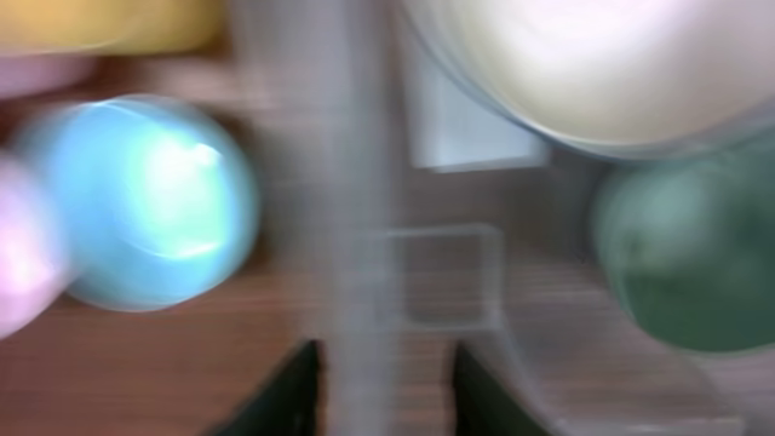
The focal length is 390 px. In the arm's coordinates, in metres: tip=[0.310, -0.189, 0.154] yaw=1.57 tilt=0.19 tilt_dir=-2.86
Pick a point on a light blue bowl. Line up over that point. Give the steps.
Light blue bowl: at (143, 168)
Spot straight below the gripper: (400, 201)
Offset right in the image: about -0.172 m
Offset up in the image: about 0.018 m
Image right, in the arm's axes = (cos(yaw), sin(yaw)) = (cos(1.57), sin(1.57)) = (0.001, 1.000)
Image up, in the arm's axes = (-sin(yaw), cos(yaw)) = (-1.000, 0.001)
Move = offset right * image right + offset up * image up = -0.172 * (0.001, 1.000) + 0.018 * (-1.000, 0.001) = (-0.018, -0.172) m
Goal = tip + move = (0.310, -0.189) + (-0.018, -0.172) = (0.292, -0.361) m
Length of the move = sqrt((-0.018)^2 + (-0.172)^2) = 0.173 m
Already lined up (within 0.02 m)? 0.173 >= 0.02, so no
